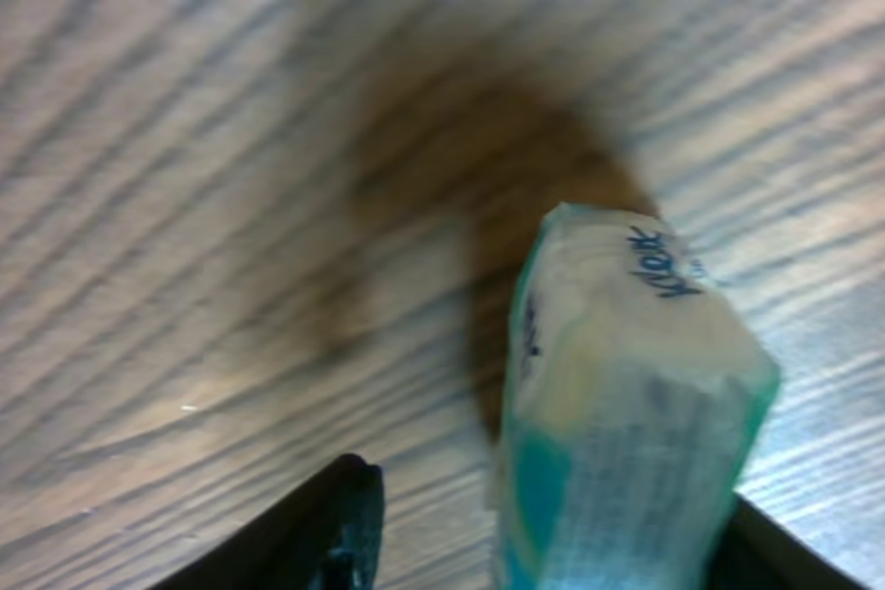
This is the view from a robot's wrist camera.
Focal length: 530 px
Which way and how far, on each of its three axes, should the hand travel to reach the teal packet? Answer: Right 15 mm, up 37 mm, back 20 mm.
